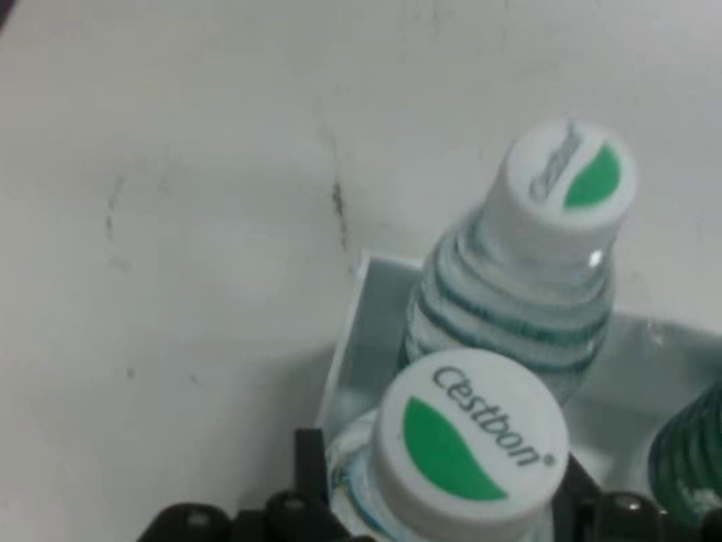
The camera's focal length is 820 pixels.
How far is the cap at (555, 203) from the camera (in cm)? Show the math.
True size ≈ 3.6 cm
Edge pixels: (529, 257), (595, 125)
Apparent size = sqrt((595 - 529)^2 + (257 - 125)^2) = 148 px
Depth = focal length * true size / apparent size = 820 * 3.6 / 148 = 19.9 cm
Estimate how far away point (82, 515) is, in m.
0.360
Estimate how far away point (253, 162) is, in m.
0.446
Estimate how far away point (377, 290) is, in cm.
33.3
